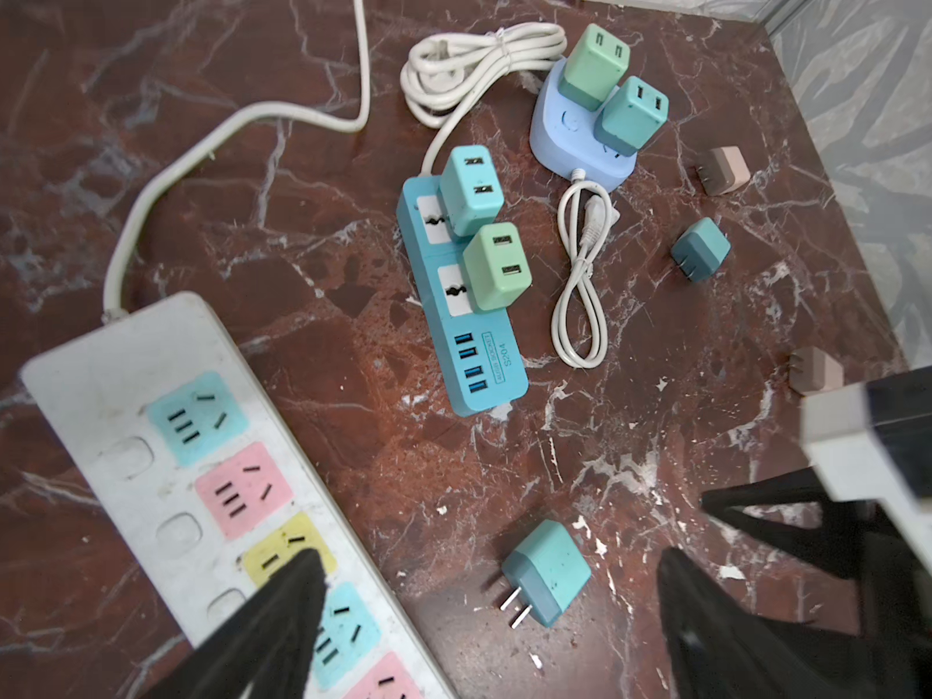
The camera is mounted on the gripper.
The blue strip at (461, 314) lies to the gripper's left.
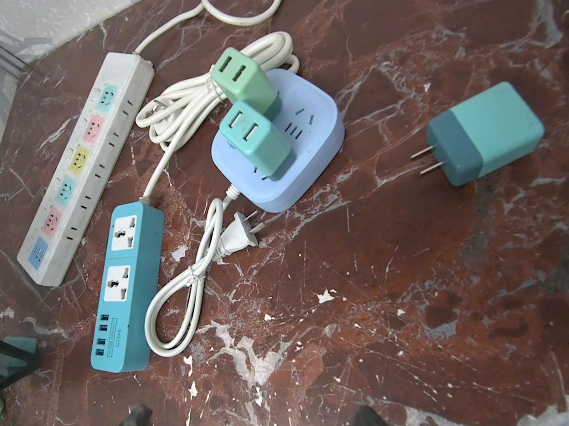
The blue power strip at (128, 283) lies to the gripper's left.
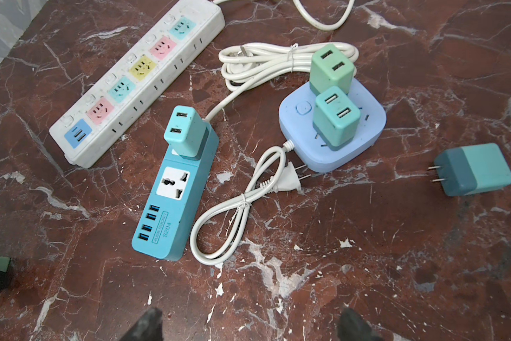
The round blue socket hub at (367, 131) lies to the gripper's right.
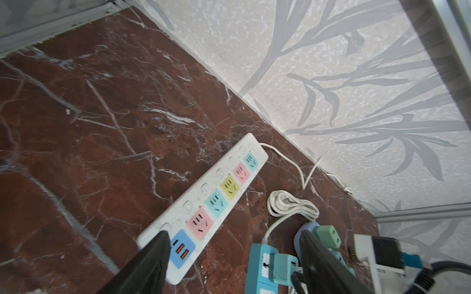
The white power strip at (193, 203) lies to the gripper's left.
